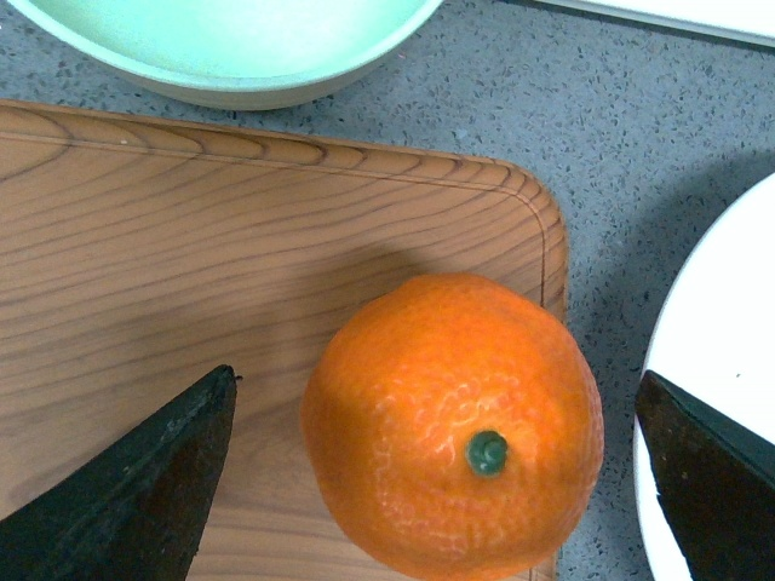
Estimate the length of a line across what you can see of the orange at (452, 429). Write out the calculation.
Real span ≈ 6.6 cm
Opposite edges: (321, 357), (586, 503)
Span in pixels = √((586 - 321)² + (503 - 357)²) = 303 px
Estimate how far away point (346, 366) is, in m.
0.106
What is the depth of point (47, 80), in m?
0.154
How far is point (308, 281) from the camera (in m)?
0.159
